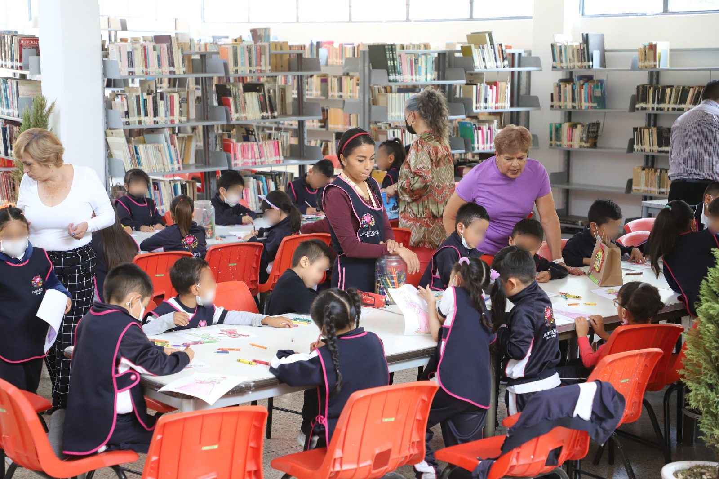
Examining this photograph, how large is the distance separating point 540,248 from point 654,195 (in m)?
4.59

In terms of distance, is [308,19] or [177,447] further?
[308,19]

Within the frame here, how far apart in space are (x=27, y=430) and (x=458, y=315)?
4.70 ft

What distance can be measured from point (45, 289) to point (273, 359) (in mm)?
1275

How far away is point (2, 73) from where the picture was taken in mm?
10023

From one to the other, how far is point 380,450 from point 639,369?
103 centimetres

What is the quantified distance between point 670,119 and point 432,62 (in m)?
2.59

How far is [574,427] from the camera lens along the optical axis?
2.52 m

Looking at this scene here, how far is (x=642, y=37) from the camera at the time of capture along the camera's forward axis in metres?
8.90

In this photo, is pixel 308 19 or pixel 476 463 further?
pixel 308 19

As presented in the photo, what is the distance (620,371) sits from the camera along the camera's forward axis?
2.88 m

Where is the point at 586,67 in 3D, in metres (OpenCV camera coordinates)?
(2.47, -1.87, 9.00)

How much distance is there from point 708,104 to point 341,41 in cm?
724

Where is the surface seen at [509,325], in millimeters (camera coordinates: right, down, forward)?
(561, 321, 3092)

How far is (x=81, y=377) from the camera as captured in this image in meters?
2.56

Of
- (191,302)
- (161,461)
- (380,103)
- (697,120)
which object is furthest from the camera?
(380,103)

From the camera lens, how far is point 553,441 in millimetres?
2592

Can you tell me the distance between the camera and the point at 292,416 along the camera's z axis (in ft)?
13.5

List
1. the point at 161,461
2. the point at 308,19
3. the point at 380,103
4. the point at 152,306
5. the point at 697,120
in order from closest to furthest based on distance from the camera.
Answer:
the point at 161,461, the point at 152,306, the point at 697,120, the point at 380,103, the point at 308,19

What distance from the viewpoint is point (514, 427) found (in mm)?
2520

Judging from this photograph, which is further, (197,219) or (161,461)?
(197,219)

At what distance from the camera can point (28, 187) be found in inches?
143

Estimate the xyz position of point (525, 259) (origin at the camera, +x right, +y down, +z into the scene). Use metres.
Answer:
(0.63, 0.08, 3.14)
